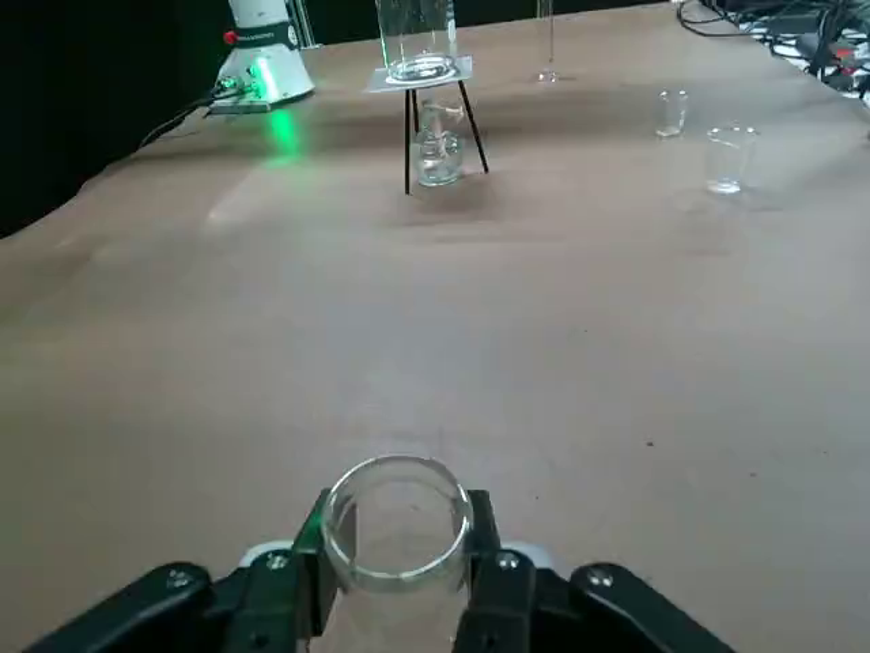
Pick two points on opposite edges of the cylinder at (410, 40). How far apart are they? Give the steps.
Physical size ~ 8.3 cm
Opposite edges: (382, 42), (454, 39)
Apparent size = sqrt((454 - 382)**2 + (42 - 39)**2) = 72 px
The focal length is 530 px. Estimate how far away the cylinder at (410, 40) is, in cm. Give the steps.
Distance from the camera = focal length * physical size / apparent size = 530 * 8.3 / 72 = 61.1 cm
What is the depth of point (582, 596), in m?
0.097
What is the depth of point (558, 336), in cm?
41.5
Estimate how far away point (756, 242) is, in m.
0.484
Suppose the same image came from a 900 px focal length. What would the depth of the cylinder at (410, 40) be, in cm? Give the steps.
Distance from the camera = focal length * physical size / apparent size = 900 * 8.3 / 72 = 103.8 cm
